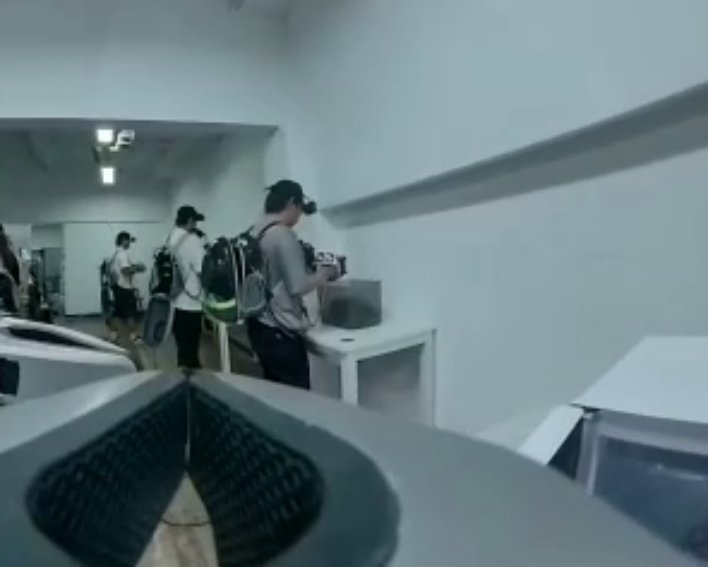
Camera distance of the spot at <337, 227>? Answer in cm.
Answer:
Roughly 260.9 cm.
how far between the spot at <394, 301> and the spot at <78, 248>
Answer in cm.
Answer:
It comes to 454.9 cm.
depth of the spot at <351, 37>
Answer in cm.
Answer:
About 193.8 cm.
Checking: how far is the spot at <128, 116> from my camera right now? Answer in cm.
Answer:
Roughly 182.4 cm from the viewpoint.
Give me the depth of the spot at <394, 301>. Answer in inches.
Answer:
It's roughly 89.8 in from the lens.
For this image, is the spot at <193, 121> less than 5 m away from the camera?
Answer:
Yes
